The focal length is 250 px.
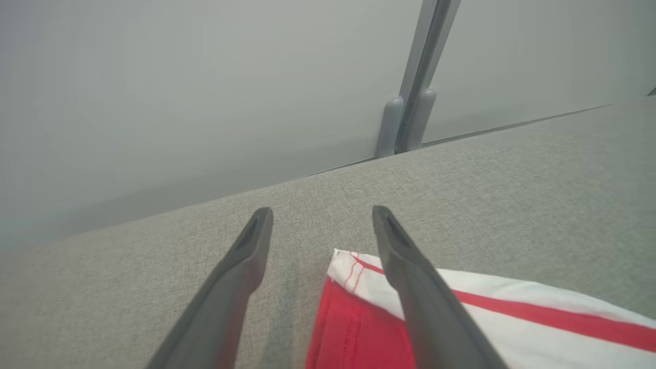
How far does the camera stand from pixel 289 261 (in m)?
0.171

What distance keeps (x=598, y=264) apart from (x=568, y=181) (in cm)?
8.0

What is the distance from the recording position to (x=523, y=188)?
0.209 m

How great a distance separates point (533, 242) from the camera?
17.7 cm

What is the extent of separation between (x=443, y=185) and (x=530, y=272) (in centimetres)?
8.6

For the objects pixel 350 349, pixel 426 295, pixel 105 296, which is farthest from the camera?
pixel 105 296

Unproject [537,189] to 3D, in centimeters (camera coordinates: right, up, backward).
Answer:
(17.7, 0.5, -20.8)

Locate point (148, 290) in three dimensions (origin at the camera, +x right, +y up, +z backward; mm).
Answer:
(-116, -62, -159)

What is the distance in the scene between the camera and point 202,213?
0.657 ft

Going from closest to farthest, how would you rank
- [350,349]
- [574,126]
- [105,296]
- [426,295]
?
1. [426,295]
2. [350,349]
3. [105,296]
4. [574,126]

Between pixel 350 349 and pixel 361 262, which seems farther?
pixel 361 262

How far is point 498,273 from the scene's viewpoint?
0.536 ft

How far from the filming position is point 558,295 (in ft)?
0.463

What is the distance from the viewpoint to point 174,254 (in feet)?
0.577

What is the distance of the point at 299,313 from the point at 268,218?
0.081 meters

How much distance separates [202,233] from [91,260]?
79 millimetres

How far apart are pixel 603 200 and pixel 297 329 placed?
0.266 meters

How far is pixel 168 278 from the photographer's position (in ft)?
0.539

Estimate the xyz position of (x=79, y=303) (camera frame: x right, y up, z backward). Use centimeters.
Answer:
(-16.0, -7.0, -15.4)

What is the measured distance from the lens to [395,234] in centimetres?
8.6

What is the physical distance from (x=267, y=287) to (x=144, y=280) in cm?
8.4

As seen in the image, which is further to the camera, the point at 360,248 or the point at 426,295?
the point at 360,248
